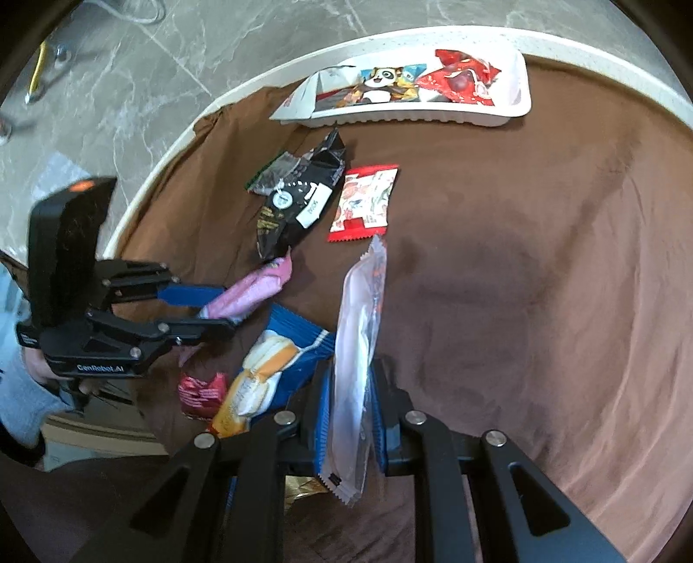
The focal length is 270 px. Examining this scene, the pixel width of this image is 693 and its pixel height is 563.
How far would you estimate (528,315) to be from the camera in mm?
118

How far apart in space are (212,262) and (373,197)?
185 mm

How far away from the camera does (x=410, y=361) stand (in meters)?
0.143

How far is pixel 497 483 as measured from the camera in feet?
0.156

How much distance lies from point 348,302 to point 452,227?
0.092 meters

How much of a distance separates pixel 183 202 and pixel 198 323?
0.328 meters

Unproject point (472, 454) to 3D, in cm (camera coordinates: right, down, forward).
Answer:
(3.8, 4.7, 6.4)

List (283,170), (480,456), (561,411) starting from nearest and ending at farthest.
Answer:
(480,456) → (561,411) → (283,170)

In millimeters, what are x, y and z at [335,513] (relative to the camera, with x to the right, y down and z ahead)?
(-7, 130, 124)

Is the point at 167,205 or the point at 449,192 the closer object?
the point at 449,192

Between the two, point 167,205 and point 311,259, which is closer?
point 311,259

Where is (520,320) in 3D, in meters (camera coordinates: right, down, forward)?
(0.092, 0.011, 0.119)

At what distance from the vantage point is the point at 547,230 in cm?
12.4

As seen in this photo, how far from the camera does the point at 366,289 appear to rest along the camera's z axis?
11.7 cm

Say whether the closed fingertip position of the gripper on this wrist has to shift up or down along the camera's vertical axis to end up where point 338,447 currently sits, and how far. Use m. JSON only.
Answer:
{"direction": "down", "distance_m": 0.024}

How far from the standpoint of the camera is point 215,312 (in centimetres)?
17.9

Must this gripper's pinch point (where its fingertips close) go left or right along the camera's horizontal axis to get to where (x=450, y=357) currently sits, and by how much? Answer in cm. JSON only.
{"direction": "right", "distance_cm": 5.4}

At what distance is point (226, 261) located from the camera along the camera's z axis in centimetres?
25.2

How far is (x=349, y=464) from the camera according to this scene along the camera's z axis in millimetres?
94

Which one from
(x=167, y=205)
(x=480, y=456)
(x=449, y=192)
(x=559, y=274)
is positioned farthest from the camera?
(x=167, y=205)

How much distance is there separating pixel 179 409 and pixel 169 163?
55.2 centimetres

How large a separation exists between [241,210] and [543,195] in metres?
0.287

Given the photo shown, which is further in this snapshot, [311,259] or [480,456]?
[311,259]

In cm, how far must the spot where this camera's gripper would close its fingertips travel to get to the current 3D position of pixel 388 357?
3.1

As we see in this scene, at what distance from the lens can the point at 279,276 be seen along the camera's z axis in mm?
180

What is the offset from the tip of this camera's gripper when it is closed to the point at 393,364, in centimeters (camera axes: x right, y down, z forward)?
(2.5, 0.0, 1.7)

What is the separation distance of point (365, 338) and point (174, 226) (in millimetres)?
400
